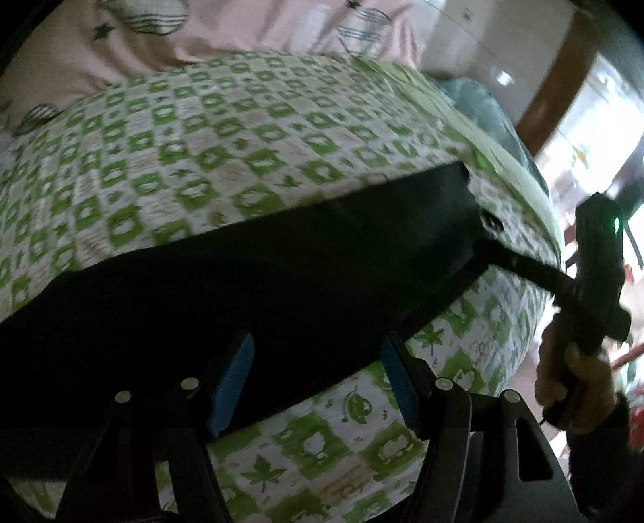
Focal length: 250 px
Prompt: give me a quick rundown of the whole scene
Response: A dark garment is laid out across a bed with a green and white checked cover, with a pale pink printed fabric behind it. Black gripper jaws with blue pads are at the bottom of the frame. On the right, a hand holds another black device whose end reaches the dark garment.

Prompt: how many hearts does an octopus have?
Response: An octopus has three hearts.

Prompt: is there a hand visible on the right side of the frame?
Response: Yes, holding a black device.

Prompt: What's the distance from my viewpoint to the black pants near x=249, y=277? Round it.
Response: 17cm

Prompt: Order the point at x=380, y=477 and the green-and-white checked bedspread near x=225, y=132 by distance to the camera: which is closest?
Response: the point at x=380, y=477

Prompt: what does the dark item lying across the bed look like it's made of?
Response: Fabric

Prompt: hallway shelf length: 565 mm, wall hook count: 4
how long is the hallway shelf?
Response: The hallway shelf is 565 mm long.

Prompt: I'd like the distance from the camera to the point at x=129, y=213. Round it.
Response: 18cm

